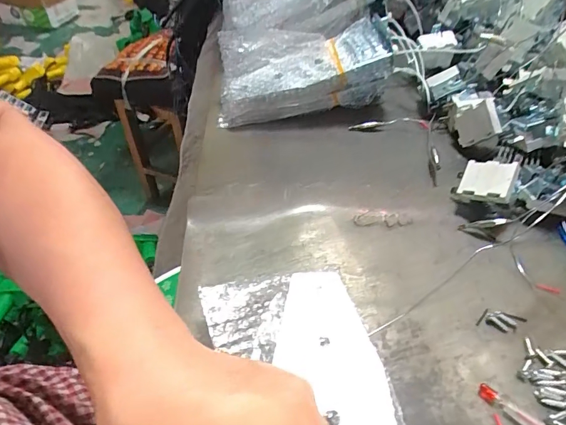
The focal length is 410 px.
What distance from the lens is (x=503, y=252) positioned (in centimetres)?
29.0

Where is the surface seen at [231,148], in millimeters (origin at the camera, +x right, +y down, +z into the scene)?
(-47, -59, 372)

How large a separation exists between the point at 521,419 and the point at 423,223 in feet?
0.46

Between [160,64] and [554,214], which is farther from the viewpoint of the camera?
[160,64]

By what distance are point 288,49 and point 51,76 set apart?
5.479ft

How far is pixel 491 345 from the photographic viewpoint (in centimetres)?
24.5

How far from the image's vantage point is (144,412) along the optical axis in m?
0.14

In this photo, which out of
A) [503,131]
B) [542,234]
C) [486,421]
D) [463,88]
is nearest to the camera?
[486,421]

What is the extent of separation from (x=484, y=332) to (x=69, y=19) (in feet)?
9.29

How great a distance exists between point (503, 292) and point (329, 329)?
0.411 ft

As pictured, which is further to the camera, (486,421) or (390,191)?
(390,191)

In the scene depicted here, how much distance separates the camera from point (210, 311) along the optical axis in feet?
0.78

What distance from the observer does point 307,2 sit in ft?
1.30

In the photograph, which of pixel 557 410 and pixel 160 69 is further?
pixel 160 69

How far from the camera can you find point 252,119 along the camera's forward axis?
39.0cm

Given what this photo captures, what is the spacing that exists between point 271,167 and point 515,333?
0.21 meters

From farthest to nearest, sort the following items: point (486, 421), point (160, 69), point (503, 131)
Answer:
point (160, 69), point (503, 131), point (486, 421)

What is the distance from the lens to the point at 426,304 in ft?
0.86

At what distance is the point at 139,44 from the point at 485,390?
1217 millimetres

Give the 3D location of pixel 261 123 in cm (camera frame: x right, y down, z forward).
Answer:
(-2.1, -8.5, 39.2)

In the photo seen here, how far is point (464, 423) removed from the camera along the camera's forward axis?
0.21 m

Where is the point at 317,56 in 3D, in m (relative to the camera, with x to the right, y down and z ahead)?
(0.033, -0.150, 0.392)

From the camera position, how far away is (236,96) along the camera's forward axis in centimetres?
38.6
